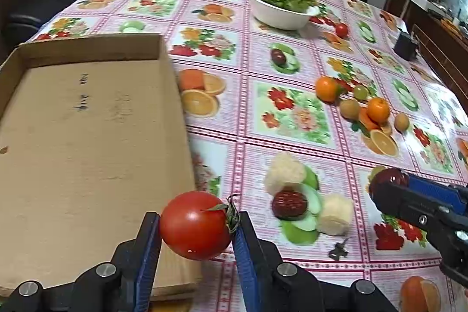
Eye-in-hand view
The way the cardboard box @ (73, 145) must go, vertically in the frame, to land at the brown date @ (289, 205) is down.
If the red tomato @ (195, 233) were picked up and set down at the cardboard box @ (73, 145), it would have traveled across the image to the left.
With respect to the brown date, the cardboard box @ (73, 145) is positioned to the left in the frame.
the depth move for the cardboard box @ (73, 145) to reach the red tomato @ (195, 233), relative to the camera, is closer
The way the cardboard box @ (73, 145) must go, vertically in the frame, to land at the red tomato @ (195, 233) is down.
